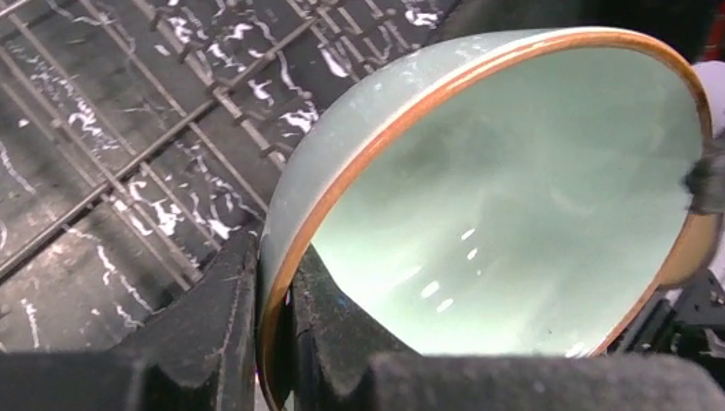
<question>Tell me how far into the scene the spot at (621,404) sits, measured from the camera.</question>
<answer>approximately 0.035 m</answer>
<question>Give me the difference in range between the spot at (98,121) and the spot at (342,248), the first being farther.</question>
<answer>approximately 0.186 m</answer>
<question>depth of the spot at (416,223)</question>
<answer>approximately 0.172 m</answer>
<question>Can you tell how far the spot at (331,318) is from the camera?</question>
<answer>approximately 0.092 m</answer>
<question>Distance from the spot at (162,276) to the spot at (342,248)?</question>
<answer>approximately 0.225 m</answer>
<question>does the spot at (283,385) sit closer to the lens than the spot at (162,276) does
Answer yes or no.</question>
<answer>yes</answer>
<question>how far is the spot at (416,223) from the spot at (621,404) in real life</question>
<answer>approximately 0.137 m</answer>
